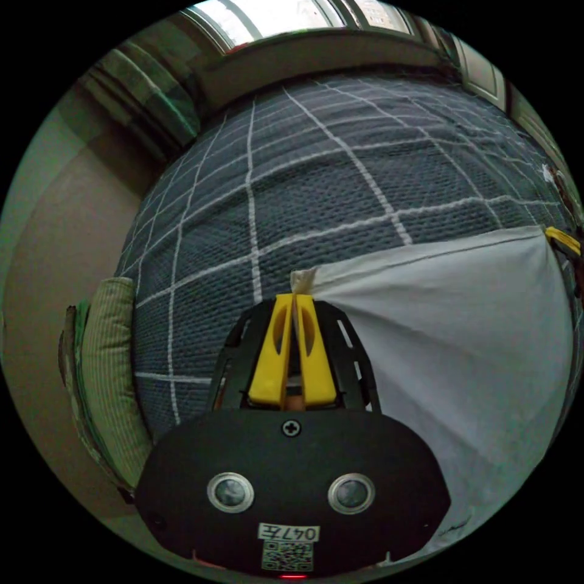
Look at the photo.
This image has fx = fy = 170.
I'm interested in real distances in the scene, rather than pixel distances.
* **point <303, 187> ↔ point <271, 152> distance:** 18.7cm
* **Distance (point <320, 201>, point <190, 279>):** 26.4cm
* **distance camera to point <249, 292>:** 23.4cm
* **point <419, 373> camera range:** 14.2cm
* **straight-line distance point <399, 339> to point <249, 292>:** 19.9cm
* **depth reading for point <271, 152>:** 32.8cm
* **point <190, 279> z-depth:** 28.5cm
